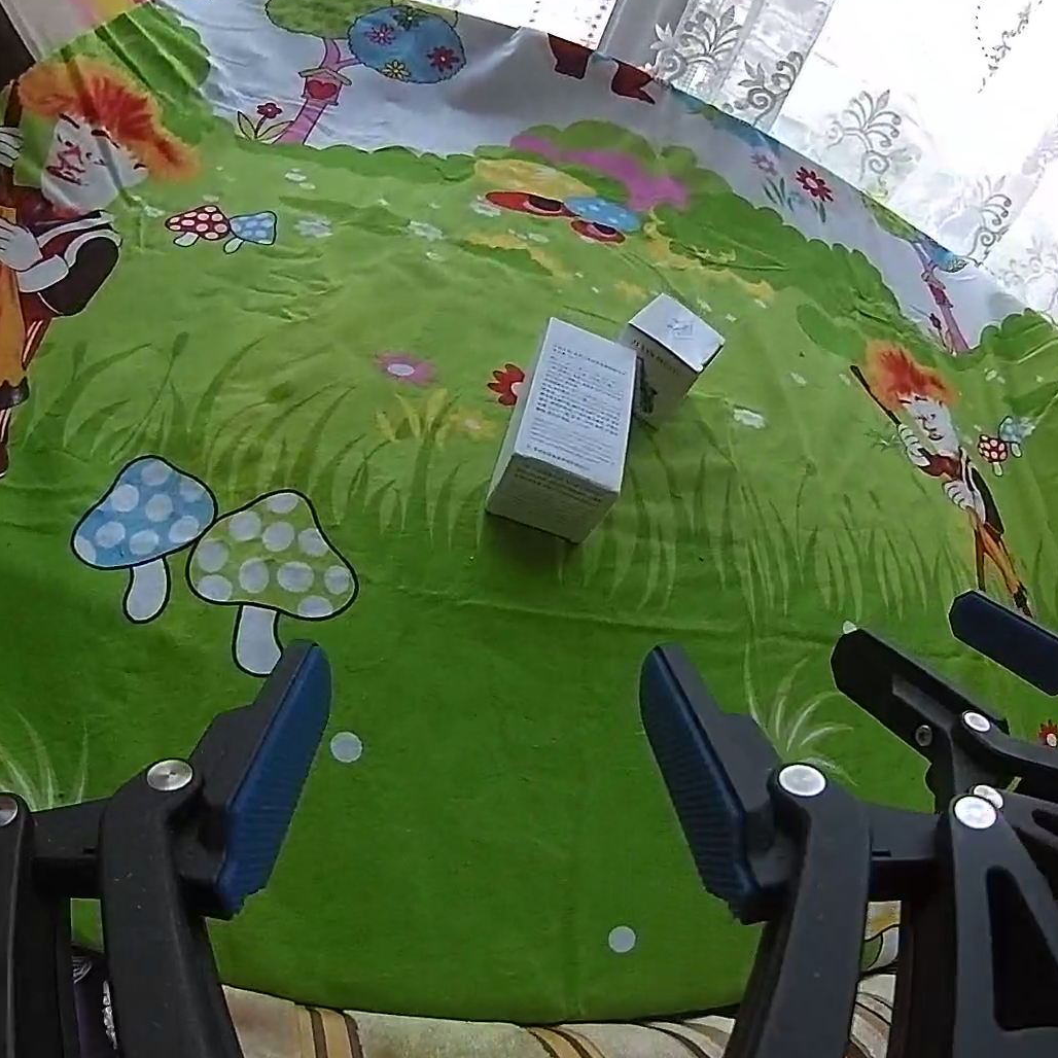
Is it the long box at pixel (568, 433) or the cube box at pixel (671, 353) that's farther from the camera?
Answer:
It's the cube box.
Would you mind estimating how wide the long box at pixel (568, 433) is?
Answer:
My estimate is 4.5 cm.
